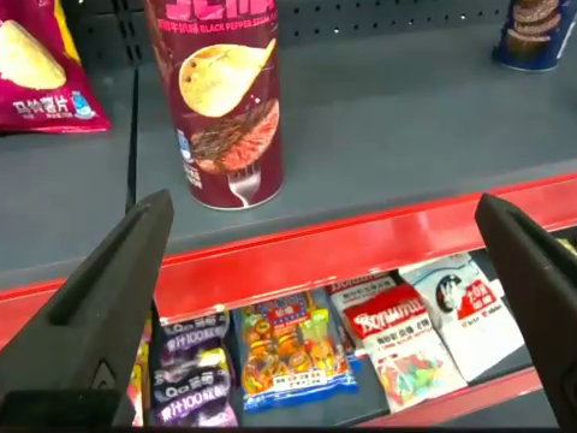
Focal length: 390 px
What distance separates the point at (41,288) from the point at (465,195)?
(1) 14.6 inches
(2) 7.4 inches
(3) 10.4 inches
(3) 10.4 inches
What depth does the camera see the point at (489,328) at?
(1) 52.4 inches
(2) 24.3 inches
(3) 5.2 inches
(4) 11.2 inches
(2) 24.3 inches
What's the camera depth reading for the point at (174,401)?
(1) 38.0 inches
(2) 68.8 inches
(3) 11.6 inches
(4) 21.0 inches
(4) 21.0 inches
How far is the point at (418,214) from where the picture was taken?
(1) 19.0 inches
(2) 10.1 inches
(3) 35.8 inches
(2) 10.1 inches
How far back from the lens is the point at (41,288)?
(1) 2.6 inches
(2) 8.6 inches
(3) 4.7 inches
(2) 8.6 inches
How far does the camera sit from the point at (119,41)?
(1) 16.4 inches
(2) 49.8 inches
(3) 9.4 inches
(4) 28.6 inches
(1) 16.4 inches
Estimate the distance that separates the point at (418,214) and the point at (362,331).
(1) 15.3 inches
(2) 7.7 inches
(1) 15.3 inches
